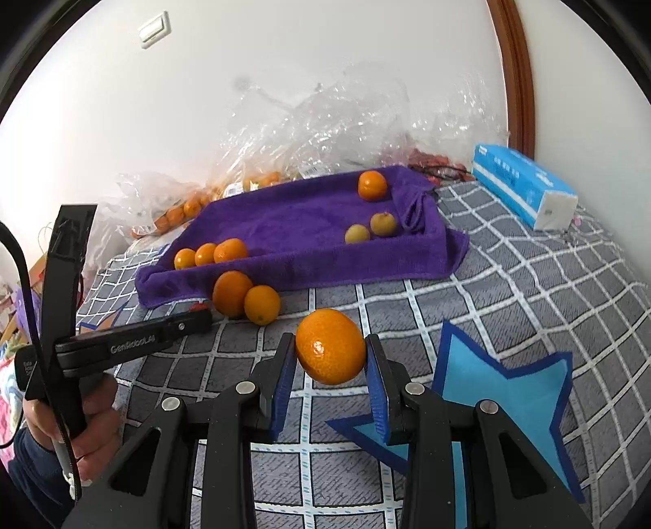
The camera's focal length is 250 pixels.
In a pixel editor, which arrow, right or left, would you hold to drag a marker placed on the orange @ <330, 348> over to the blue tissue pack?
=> Right
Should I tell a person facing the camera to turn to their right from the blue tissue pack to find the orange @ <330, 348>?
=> Yes
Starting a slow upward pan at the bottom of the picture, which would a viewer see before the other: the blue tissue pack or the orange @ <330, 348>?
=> The orange
